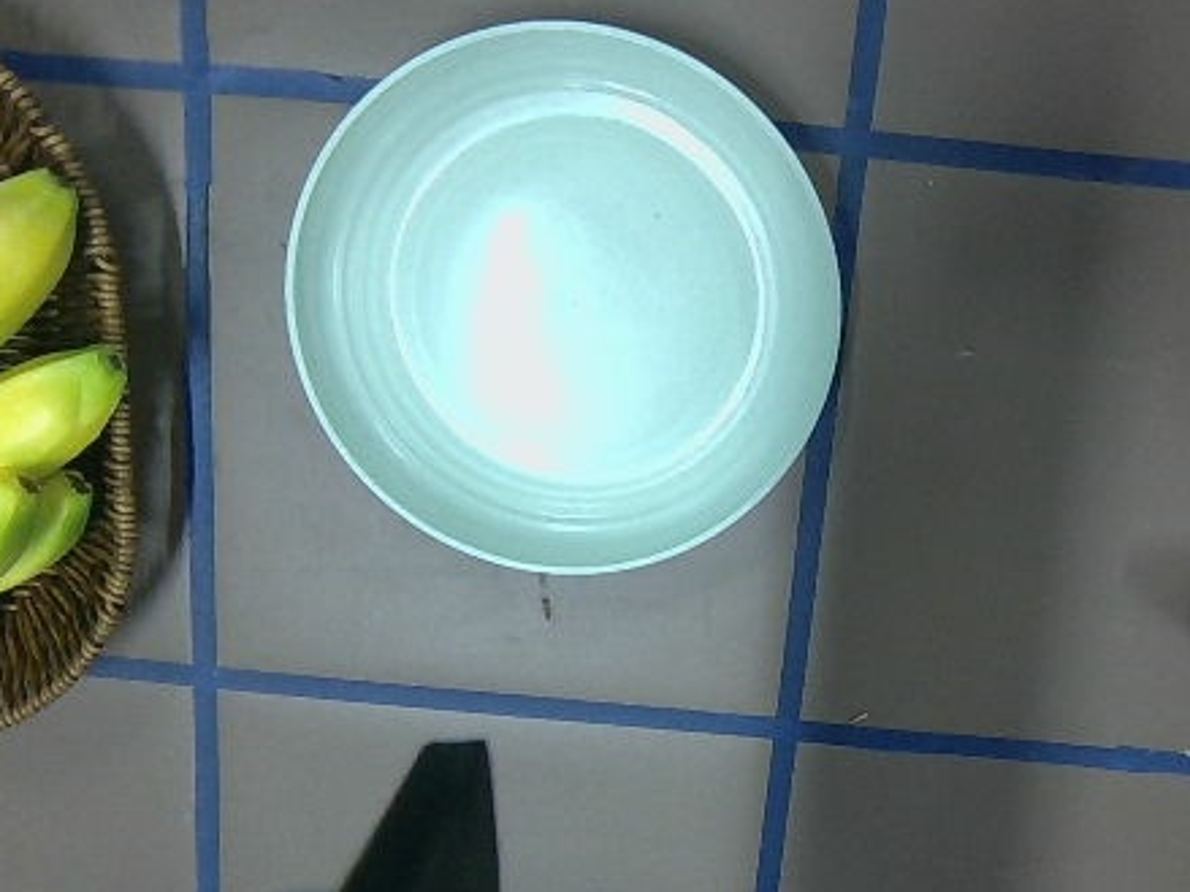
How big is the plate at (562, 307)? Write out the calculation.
True size ≈ 19.4 cm
Opposite edges: (285, 296), (838, 296)
Size in the image = 838 − 285 = 553 px
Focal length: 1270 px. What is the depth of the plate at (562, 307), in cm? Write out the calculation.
Depth = focal length × true size ÷ size in the image = 1270 × 19.4 ÷ 553 = 44.6 cm
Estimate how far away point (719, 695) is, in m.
0.51
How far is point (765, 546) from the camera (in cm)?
49.5
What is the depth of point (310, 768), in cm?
52.1
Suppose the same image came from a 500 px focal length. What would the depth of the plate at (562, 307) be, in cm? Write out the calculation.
Depth = focal length × true size ÷ size in the image = 500 × 19.4 ÷ 553 = 17.5 cm
